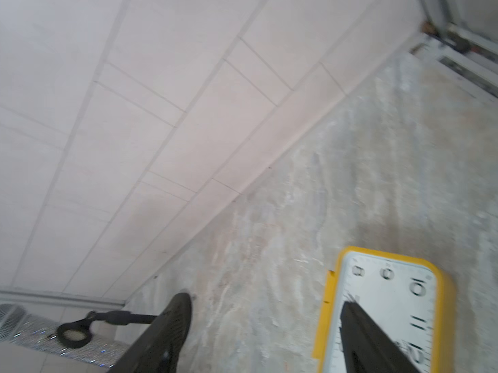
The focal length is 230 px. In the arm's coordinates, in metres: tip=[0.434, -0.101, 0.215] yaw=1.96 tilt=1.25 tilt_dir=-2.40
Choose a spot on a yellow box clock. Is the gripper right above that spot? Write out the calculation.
Yellow box clock: pixel (402, 290)
Going straight down, the gripper lands at: (414, 334)
Error right in the picture ~ 0.003 m
Error up in the picture ~ 0.031 m
Picture right, in the arm's axes = (cos(yaw), sin(yaw)) = (cos(1.96), sin(1.96)) = (-0.379, 0.925)
Picture up, in the arm's axes = (-sin(yaw), cos(yaw)) = (-0.925, -0.379)
Move = error right * picture right + error up * picture up = 0.003 * (-0.379, 0.925) + 0.031 * (-0.925, -0.379) = (-0.030, -0.009) m
New position = tip + move = (0.434, -0.101) + (-0.030, -0.009) = (0.404, -0.110) m
Distance to move = sqrt((-0.030)**2 + (-0.009)**2) = 0.031 m
Lined up (within 0.02 m)? 0.031 >= 0.02, so no
